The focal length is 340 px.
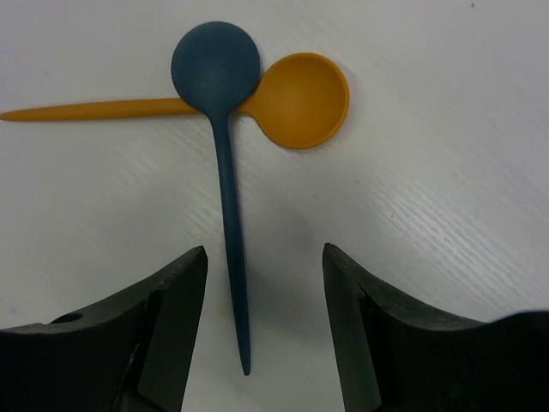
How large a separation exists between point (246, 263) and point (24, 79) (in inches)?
5.81

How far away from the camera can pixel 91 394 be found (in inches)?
2.42

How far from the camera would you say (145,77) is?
165 mm

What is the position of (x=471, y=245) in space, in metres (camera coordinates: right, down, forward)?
(0.094, 0.018, 0.161)

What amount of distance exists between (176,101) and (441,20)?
12.6 centimetres

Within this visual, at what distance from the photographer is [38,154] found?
0.18 m

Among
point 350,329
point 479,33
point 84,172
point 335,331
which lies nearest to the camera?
point 350,329

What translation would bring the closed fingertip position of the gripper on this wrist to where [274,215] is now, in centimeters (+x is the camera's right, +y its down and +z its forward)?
(0.4, -1.6, 1.9)

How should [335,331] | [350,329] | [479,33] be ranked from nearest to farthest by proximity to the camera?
[350,329]
[335,331]
[479,33]

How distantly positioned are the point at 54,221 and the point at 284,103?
5.37 inches

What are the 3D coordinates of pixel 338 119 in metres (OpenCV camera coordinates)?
(0.027, -0.039, 0.147)

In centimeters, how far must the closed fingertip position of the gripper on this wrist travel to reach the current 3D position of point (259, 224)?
2.3

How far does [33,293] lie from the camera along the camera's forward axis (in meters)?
0.19

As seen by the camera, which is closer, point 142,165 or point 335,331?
point 335,331

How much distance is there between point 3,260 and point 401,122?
222 mm

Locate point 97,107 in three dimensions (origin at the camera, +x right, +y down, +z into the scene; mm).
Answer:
(-88, -49, 165)

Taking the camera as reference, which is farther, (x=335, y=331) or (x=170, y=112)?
(x=170, y=112)

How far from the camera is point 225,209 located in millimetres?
165

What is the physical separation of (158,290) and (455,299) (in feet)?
0.47

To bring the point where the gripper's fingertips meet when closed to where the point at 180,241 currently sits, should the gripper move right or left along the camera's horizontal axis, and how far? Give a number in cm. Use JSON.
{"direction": "left", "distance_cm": 4.4}

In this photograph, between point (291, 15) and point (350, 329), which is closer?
point (350, 329)

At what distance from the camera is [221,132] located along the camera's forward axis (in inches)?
6.20

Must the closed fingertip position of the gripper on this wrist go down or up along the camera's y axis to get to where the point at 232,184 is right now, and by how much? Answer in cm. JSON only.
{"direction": "up", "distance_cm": 3.0}

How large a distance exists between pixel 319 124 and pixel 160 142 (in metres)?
0.08

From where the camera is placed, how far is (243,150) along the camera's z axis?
166 mm

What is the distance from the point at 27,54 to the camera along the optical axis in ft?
0.56

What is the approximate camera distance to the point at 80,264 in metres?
0.18
